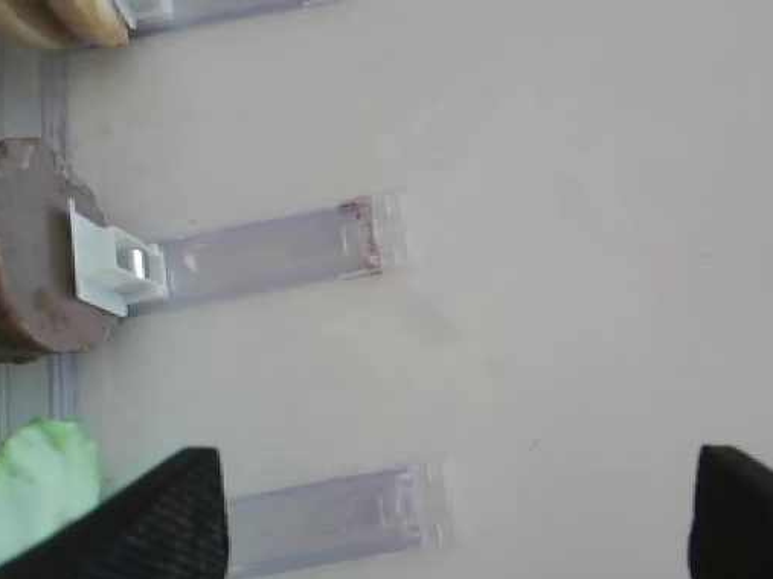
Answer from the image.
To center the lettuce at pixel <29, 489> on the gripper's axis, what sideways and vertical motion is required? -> You'd move 14.8 cm to the left and 7.6 cm down.
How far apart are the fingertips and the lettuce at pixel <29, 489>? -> About 20.5 cm straight-line.
